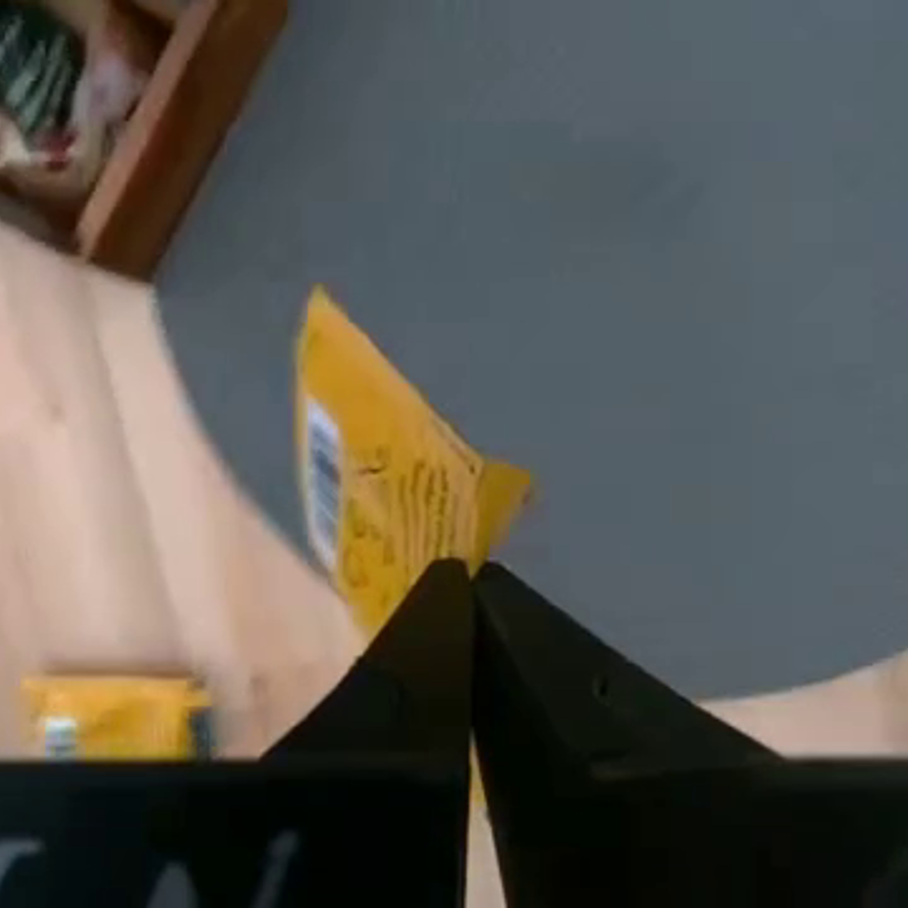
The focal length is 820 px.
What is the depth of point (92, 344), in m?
0.31
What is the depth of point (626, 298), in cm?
28.9
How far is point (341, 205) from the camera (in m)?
0.29
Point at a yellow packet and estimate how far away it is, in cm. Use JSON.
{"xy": [117, 717], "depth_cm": 30.9}
